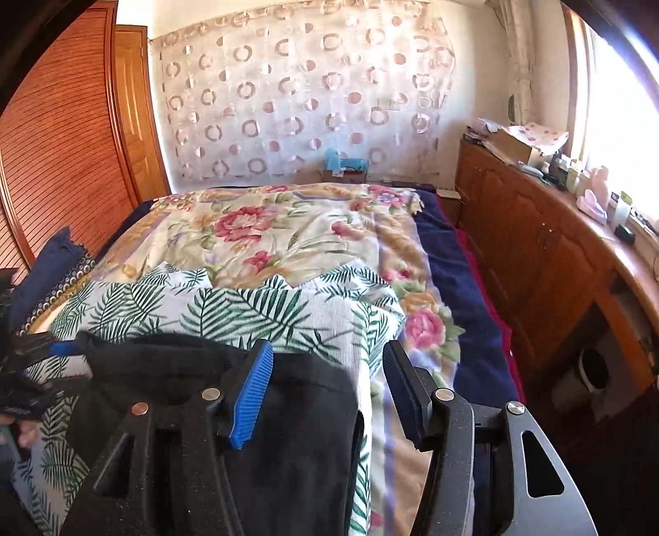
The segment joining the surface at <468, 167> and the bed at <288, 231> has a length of 133.5 cm.
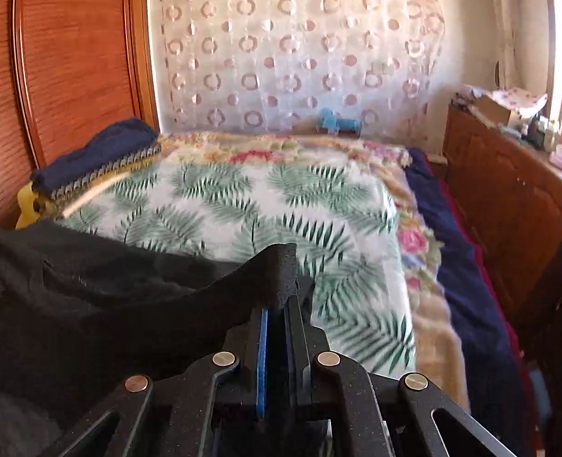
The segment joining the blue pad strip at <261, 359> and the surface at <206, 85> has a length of 236.1 cm.
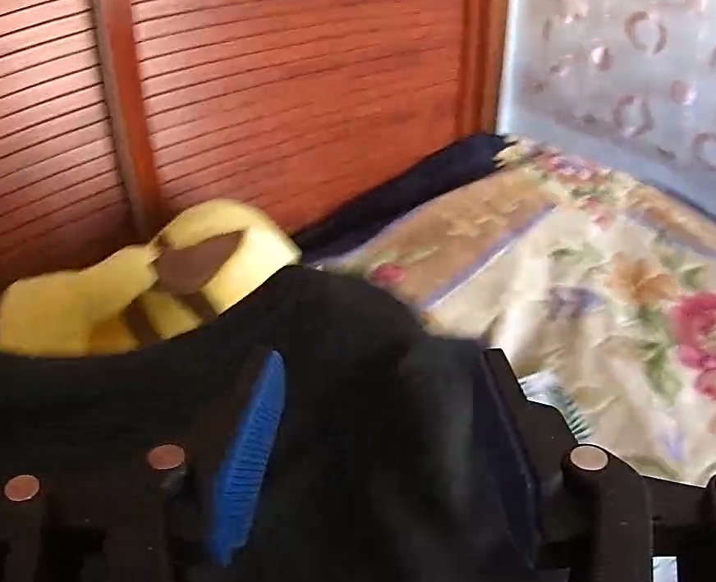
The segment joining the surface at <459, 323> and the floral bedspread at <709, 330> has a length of 42.4 cm.
